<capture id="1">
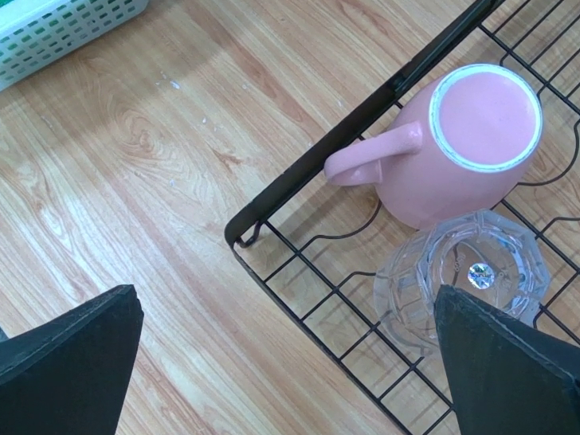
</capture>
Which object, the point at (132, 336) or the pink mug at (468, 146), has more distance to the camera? The pink mug at (468, 146).
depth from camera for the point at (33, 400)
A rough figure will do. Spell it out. Eighty-seven millimetres.
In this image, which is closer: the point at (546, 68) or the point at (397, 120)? The point at (397, 120).
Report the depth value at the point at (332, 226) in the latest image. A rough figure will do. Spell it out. Three hundred seventy-six millimetres.
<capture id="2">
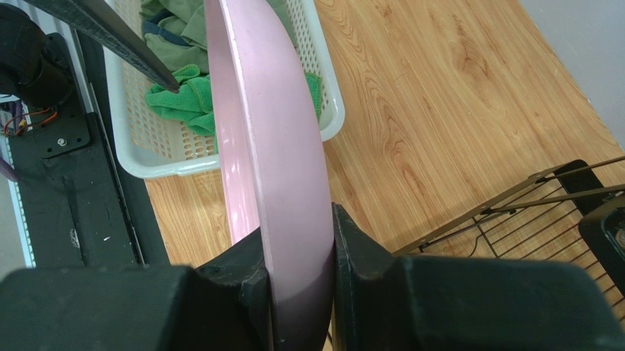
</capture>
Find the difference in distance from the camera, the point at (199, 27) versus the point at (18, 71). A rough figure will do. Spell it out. Eighty-four millimetres.
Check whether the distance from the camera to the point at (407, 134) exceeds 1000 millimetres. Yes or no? No.
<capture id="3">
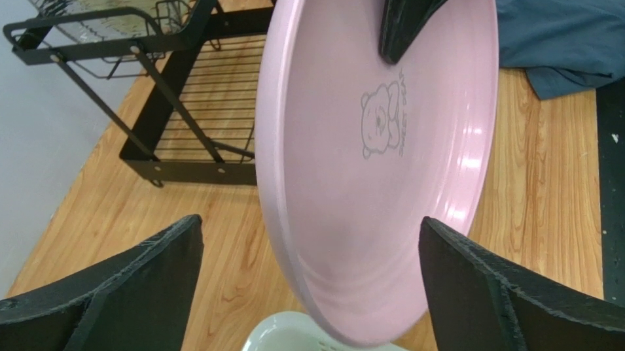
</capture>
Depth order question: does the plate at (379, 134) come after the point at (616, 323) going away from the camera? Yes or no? Yes.
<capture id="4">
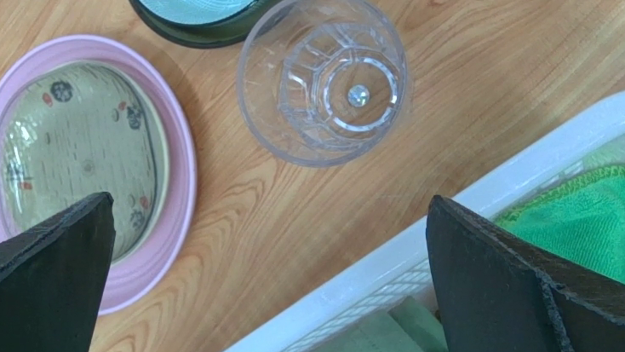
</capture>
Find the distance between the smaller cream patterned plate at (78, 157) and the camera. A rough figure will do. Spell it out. Four hundred millimetres.
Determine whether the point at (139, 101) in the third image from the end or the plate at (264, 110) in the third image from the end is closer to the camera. The plate at (264, 110) in the third image from the end.
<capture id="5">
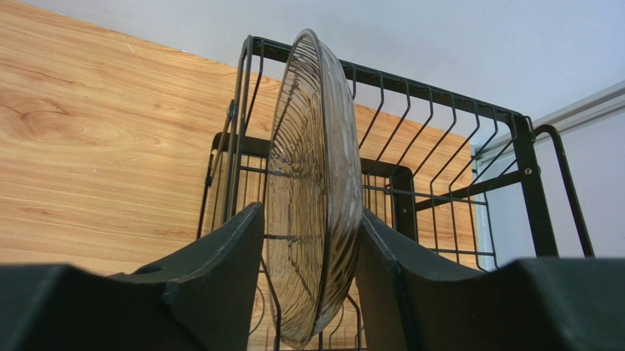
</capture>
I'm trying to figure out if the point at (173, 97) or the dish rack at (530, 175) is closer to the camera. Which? The dish rack at (530, 175).
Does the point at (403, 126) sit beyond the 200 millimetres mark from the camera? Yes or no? Yes.
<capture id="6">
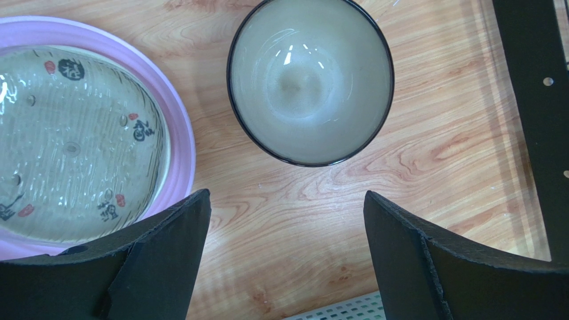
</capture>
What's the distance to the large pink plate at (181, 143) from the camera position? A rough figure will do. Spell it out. Two hundred thirty-seven millimetres.
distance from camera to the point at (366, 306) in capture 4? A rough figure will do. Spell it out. Two hundred sixty-five millimetres.
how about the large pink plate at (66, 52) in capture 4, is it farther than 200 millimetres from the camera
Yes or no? Yes.
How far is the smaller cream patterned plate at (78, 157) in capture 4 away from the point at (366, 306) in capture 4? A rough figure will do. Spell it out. Two hundred fifty-two millimetres.
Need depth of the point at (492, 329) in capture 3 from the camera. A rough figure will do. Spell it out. Eighty-eight millimetres.
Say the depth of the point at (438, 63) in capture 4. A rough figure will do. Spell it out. Three hundred twenty-eight millimetres.
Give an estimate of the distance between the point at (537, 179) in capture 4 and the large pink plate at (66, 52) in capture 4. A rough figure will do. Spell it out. Three hundred twenty-seven millimetres.
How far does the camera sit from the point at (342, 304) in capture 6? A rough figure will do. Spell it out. Two hundred ninety-five millimetres.
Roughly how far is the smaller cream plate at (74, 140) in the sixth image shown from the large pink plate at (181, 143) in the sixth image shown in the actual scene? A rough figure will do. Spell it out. Eighty-six millimetres.
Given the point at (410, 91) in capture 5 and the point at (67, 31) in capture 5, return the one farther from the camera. The point at (67, 31) in capture 5.
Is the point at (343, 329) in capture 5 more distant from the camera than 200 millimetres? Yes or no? Yes.
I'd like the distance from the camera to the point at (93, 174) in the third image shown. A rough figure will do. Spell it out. Six hundred fifty-seven millimetres.
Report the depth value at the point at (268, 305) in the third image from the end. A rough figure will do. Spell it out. Three hundred seventy millimetres.
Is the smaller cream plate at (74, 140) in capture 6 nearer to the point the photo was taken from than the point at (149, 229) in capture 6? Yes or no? No.
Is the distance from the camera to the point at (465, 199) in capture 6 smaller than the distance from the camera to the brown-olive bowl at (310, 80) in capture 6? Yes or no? No.
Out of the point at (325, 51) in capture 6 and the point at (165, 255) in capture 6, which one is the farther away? The point at (325, 51) in capture 6.
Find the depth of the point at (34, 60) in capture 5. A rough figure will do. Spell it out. Three hundred eighty-nine millimetres.
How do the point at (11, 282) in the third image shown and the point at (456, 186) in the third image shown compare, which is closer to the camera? The point at (456, 186) in the third image shown.
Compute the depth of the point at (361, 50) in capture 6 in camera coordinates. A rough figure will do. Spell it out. Two hundred thirty-two millimetres.
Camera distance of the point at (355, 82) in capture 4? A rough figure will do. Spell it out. Three hundred forty-two millimetres.
